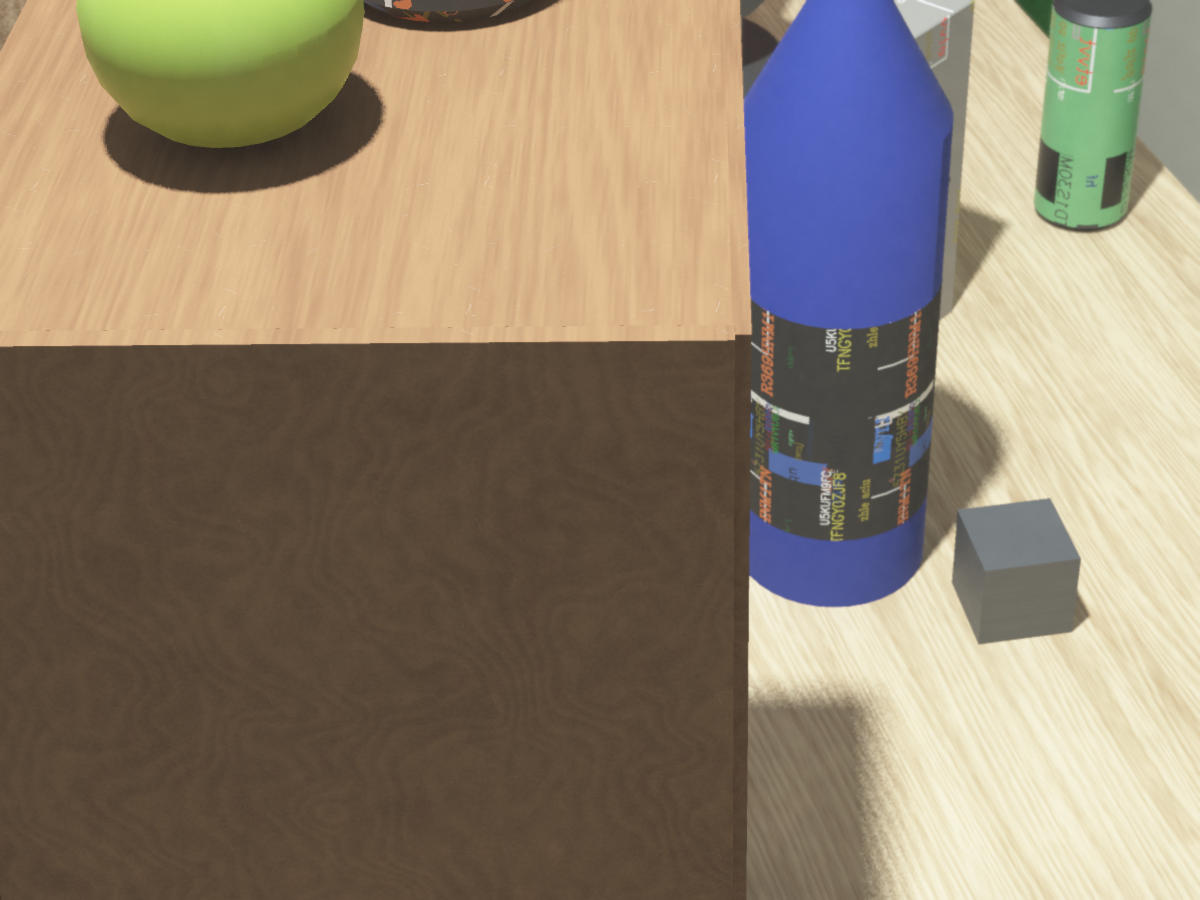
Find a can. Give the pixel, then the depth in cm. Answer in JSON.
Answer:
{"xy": [1091, 111], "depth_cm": 123.5}

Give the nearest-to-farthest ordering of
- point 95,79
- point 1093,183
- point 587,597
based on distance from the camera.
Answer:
point 587,597, point 95,79, point 1093,183

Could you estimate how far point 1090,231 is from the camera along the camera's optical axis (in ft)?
4.219

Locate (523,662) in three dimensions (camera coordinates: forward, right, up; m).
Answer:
(0.523, -0.018, -0.049)

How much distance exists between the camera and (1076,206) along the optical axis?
1273mm

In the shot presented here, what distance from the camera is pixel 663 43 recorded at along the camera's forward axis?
22.53 inches

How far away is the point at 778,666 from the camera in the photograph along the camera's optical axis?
39.69 inches

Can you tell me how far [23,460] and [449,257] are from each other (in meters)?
0.103

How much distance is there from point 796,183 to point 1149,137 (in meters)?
1.584

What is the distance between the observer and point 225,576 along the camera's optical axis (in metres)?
0.510

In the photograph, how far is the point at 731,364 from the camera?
1.541 ft

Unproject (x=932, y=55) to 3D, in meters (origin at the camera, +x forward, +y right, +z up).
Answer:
(1.104, 0.162, 0.193)

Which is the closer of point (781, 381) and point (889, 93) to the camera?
point (889, 93)

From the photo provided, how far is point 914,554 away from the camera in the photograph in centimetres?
104.5

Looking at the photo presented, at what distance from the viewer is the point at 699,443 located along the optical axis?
482 millimetres

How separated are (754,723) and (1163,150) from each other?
5.065ft

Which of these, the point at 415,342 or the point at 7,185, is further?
the point at 7,185

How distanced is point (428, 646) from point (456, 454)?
5.7 cm
